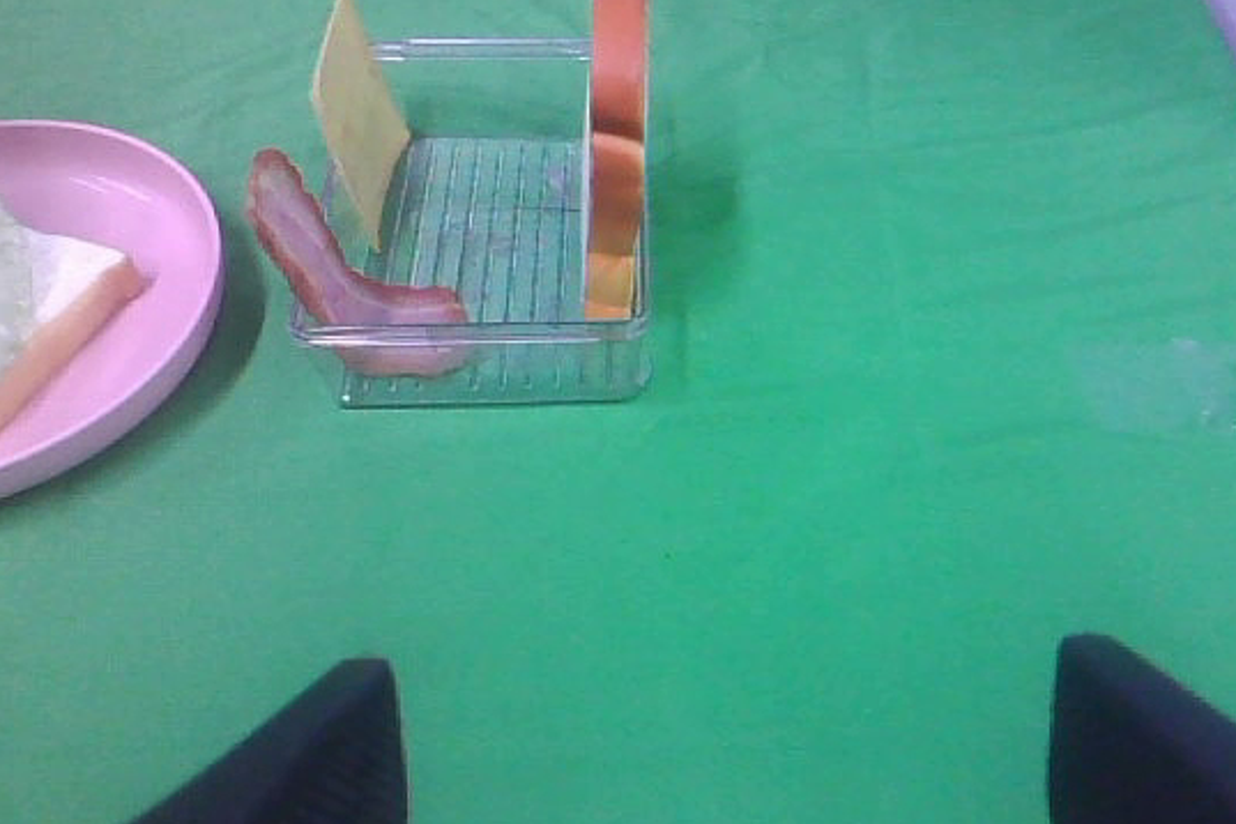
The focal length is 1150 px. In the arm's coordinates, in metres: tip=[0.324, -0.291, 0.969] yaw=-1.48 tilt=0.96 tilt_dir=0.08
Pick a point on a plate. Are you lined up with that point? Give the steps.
Plate: at (159, 314)
Going straight down, the gripper lands: below the picture
Offset right in the picture ≈ -0.212 m
Offset up in the picture ≈ 0.264 m
Picture right, in the arm's axes = (cos(yaw), sin(yaw)) = (cos(-1.48), sin(-1.48)) = (0.091, -0.996)
Picture up, in the arm's axes = (-sin(yaw), cos(yaw)) = (0.996, 0.091)
Move = offset right × picture right + offset up × picture up = -0.212 × (0.091, -0.996) + 0.264 × (0.996, 0.091) = (0.244, 0.235) m
Target = tip + move = (0.324, -0.291) + (0.244, 0.235) = (0.568, -0.056) m
Distance to move = √(0.244² + 0.235²) = 0.339 m
Lined up (within 0.02 m)? 0.339 ≥ 0.02, so no
